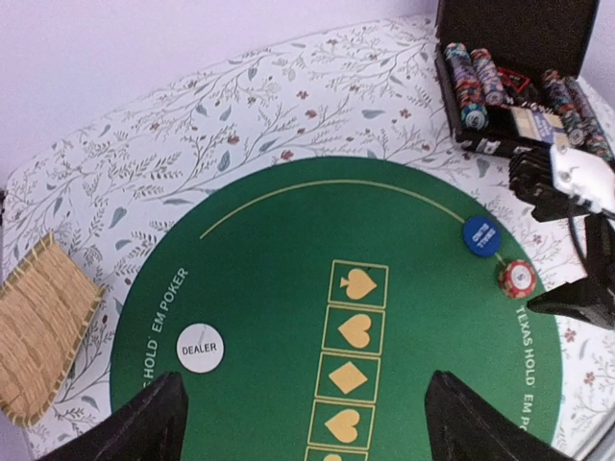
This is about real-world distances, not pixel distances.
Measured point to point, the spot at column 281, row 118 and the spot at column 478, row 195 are 26.4 centimetres apart.
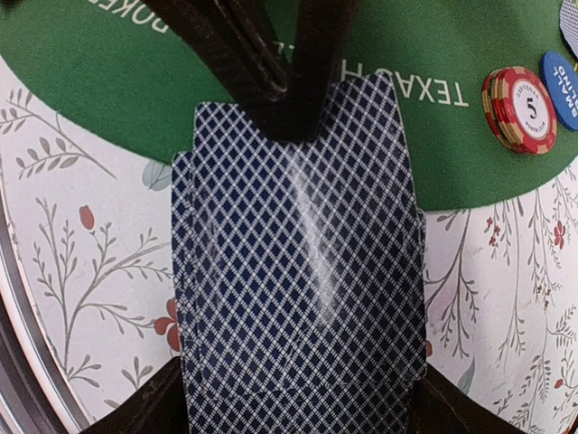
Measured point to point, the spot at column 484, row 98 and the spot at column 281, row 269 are 11.1 centimetres apart.
